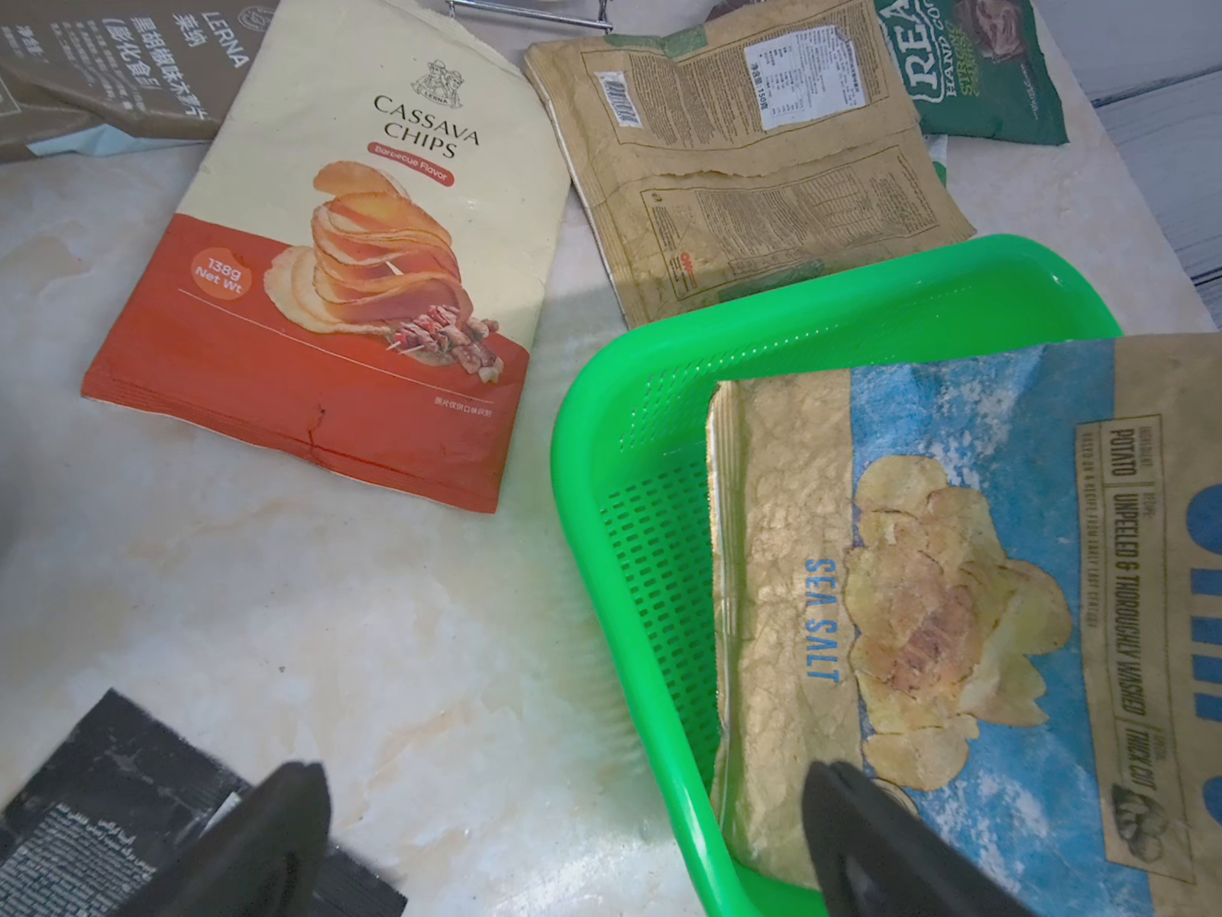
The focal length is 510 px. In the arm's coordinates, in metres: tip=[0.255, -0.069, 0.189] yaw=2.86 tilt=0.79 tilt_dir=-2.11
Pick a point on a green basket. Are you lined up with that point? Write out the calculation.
Green basket: pixel (987, 294)
Going straight down, the gripper lands at: (463, 694)
Error right in the image ≈ 0.313 m
Error up in the image ≈ 0.218 m
Image right, in the arm's axes = (cos(yaw), sin(yaw)) = (cos(2.86), sin(2.86)) = (-0.961, 0.278)
Image up, in the arm's axes = (-sin(yaw), cos(yaw)) = (-0.278, -0.961)
Move = error right * image right + error up * image up = 0.313 * (-0.961, 0.278) + 0.218 * (-0.278, -0.961) = (-0.361, -0.122) m
Goal = tip + move = (0.255, -0.069) + (-0.361, -0.122) = (-0.106, -0.191) m
Distance to move = sqrt((-0.361)^2 + (-0.122)^2) = 0.381 m
Lined up (within 0.02 m)? 0.381 >= 0.02, so no
